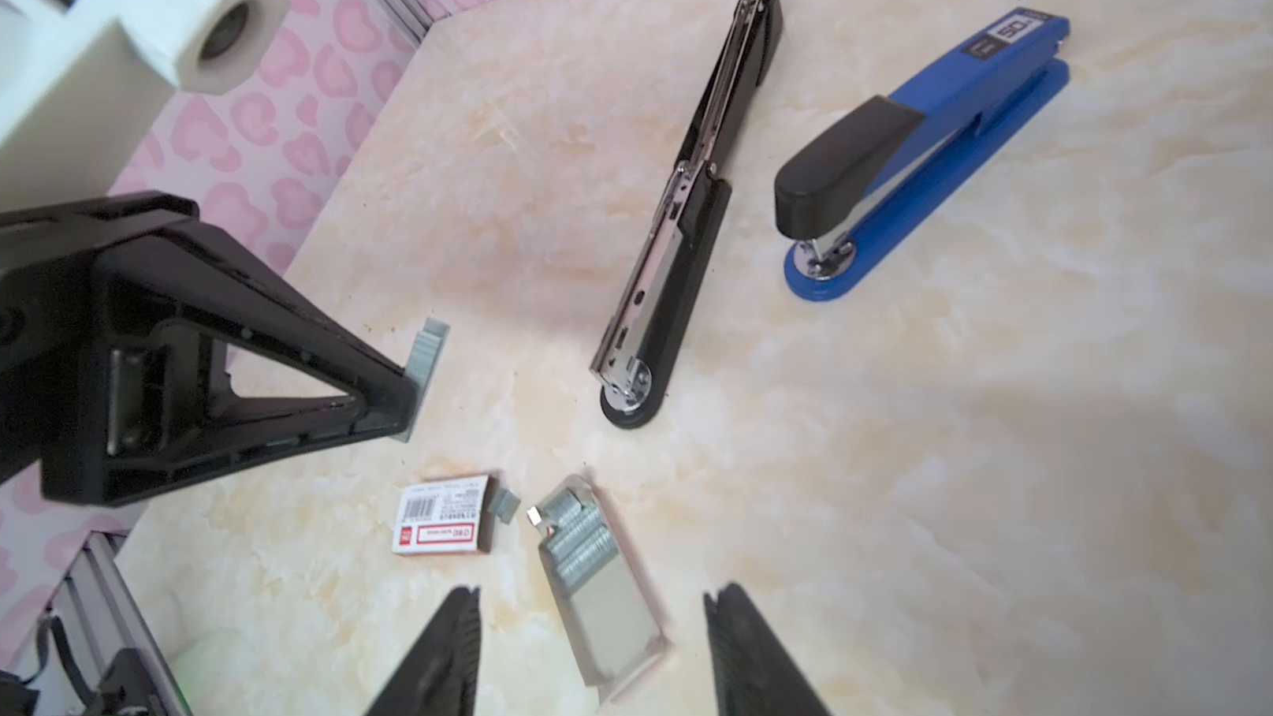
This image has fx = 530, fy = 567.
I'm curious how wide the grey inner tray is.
44 mm
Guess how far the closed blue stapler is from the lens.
232 mm
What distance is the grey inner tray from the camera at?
247 mm
